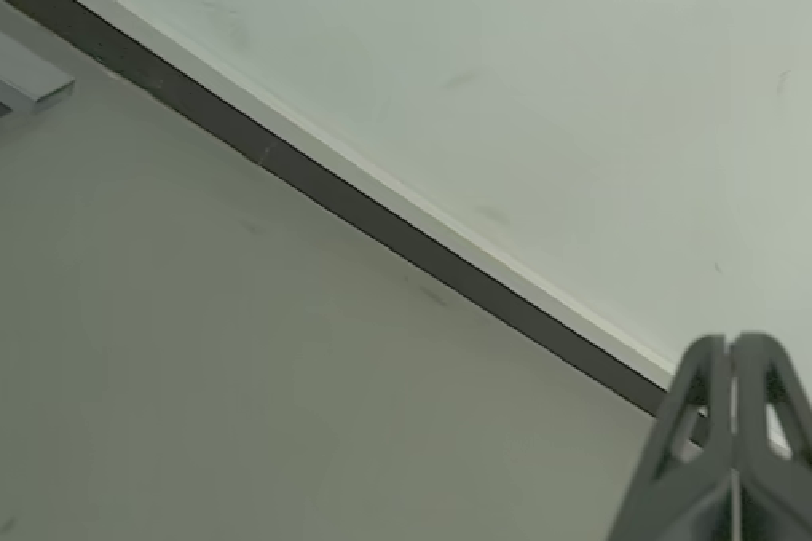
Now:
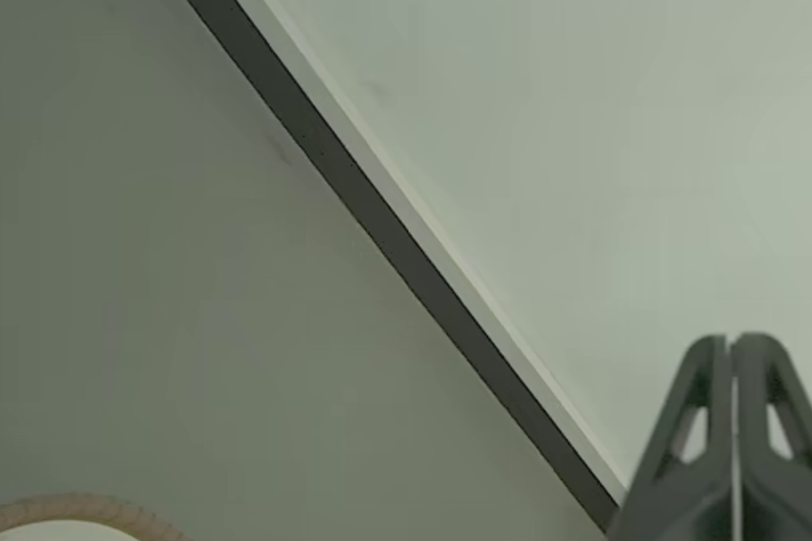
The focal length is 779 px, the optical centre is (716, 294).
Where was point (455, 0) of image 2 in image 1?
[515, 103]
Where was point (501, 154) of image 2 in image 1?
[607, 219]
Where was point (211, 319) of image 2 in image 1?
[421, 456]
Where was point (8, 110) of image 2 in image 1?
[206, 343]
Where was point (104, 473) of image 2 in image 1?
out of view
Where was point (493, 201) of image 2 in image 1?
[617, 264]
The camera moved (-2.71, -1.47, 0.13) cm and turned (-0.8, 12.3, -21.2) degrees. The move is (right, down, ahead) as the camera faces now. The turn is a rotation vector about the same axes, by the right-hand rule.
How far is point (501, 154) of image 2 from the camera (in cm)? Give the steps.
Match in image 1: (607, 219)
Lens distortion: small
Without the rotation = (607, 219) rotated by (0.8, -12.3, 21.2) degrees = (471, 136)
Disparity in x = 471 - 501 = -30 px
Pixels from centre = 471 - 716 = -245 px
Depth = (focal length * move right - pixels from centre * move ahead) / disparity = (779 * (-2.71) - (-245) * 0.13) / (-30) = (-2111.09 - (-31.85)) / (-30) = -2079.24 / (-30) = 69.3 cm
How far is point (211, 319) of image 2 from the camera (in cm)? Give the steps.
Match in image 1: (421, 456)
Lens distortion: too large to triangulate
Depth by eye: about 58.0 cm
